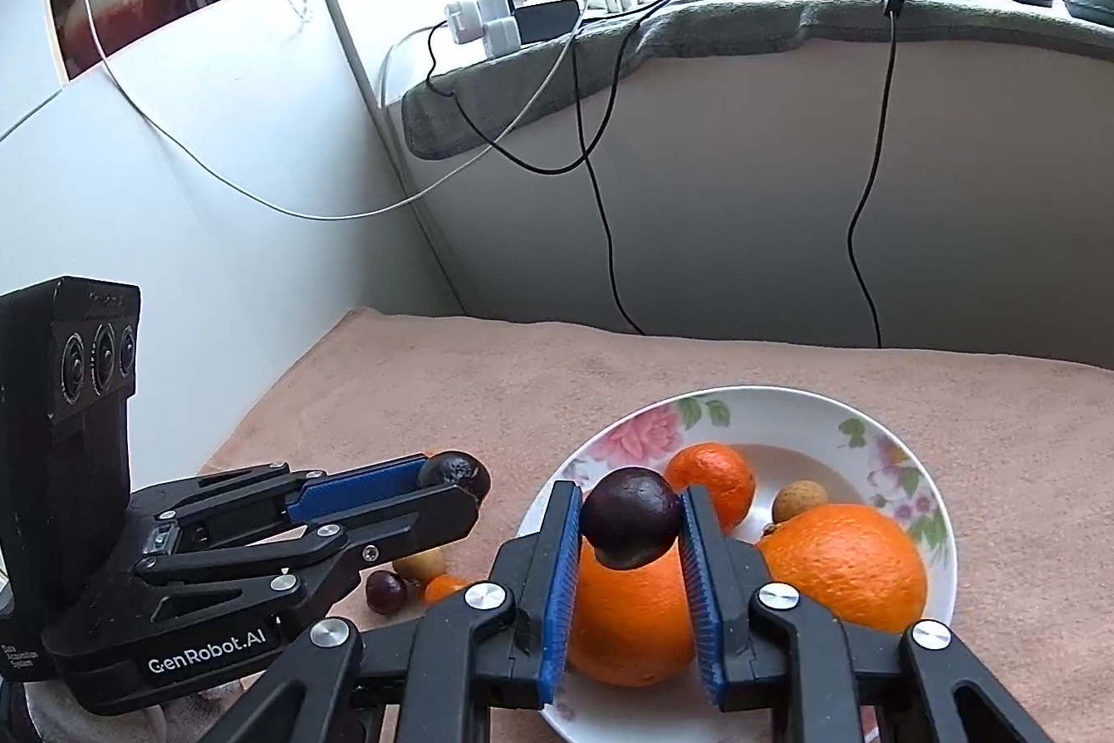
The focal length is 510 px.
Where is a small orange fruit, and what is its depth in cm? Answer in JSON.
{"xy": [714, 465], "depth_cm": 20.4}
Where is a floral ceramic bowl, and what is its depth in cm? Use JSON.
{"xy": [660, 735], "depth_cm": 14.4}
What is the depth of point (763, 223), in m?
0.401
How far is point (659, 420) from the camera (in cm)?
24.8
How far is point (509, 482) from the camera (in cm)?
28.0
